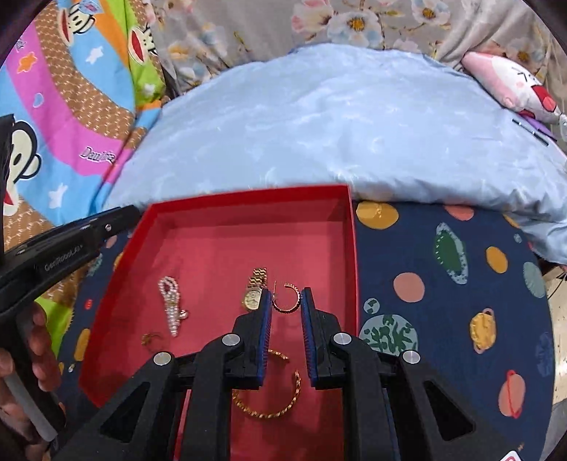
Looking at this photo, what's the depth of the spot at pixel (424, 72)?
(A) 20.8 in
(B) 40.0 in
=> (A) 20.8 in
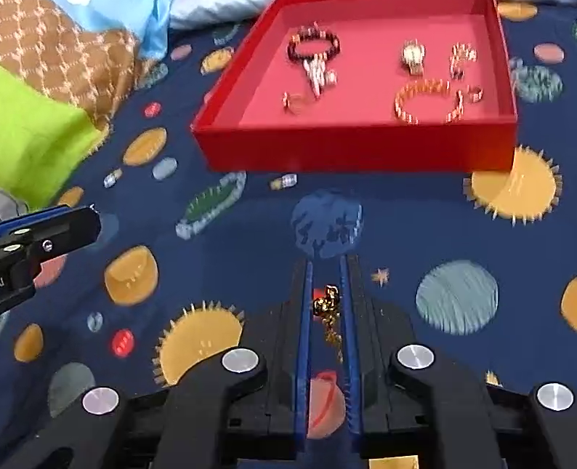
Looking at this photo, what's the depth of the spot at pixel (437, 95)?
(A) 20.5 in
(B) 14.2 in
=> (B) 14.2 in
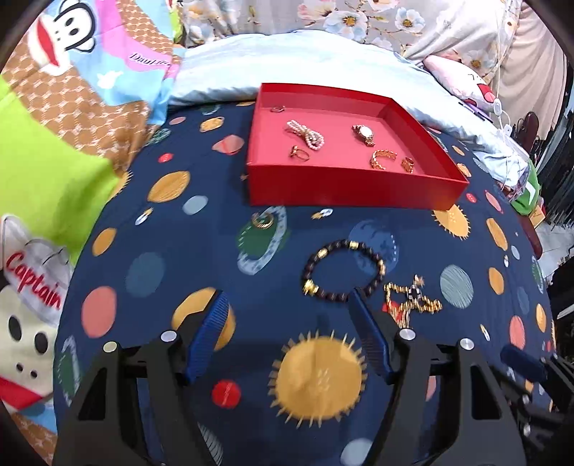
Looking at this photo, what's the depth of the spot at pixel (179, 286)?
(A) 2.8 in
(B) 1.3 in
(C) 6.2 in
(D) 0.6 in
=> (C) 6.2 in
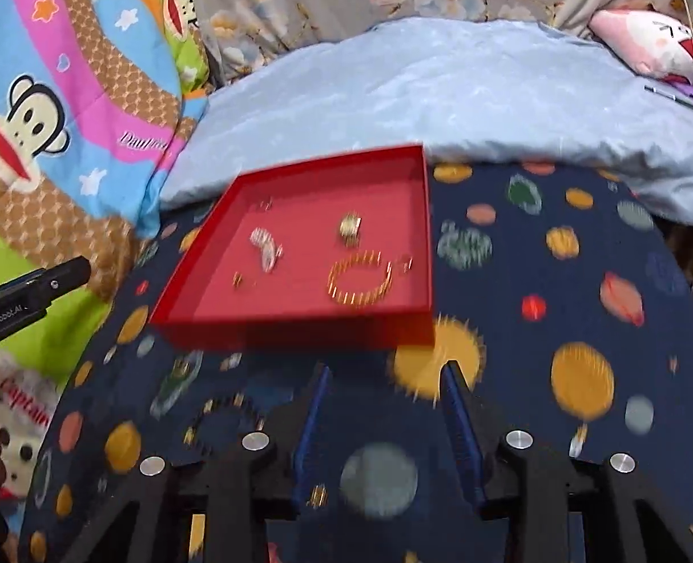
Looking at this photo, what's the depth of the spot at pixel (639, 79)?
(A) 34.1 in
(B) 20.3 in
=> (B) 20.3 in
